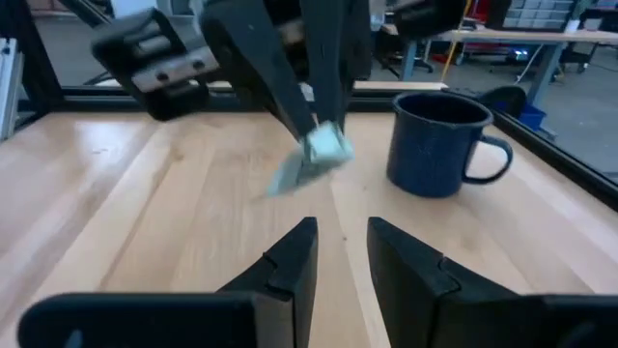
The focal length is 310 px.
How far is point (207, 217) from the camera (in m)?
0.296
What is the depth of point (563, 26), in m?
2.076
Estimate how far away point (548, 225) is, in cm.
30.6
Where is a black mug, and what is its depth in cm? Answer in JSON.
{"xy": [436, 139], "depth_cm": 30.0}
